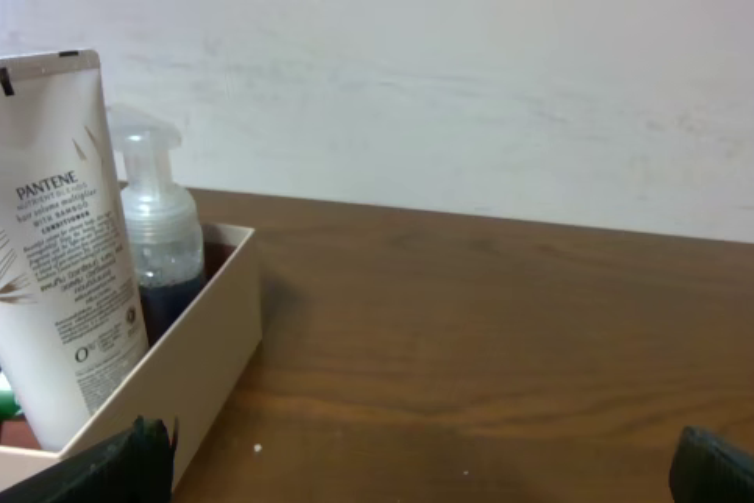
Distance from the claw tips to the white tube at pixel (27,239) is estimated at 16.4 centimetres.
